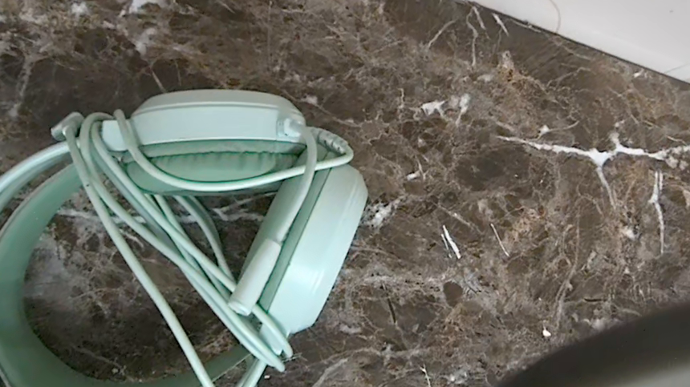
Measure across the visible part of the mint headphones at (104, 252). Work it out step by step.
True span ≈ 16.8 cm
Endpoints: (0, 178), (267, 367)
Apparent span = √((267 - 0)² + (367 - 178)²) = 327 px
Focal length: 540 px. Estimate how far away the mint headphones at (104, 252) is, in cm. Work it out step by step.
Distance = focal length × true span / apparent span = 540 × 16.8 / 327 = 27.7 cm
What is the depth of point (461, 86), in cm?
44.3
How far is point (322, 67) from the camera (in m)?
0.404
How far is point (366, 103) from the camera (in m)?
0.411
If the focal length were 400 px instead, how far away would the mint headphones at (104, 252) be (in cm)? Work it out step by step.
Distance = focal length × true span / apparent span = 400 × 16.8 / 327 = 20.6 cm
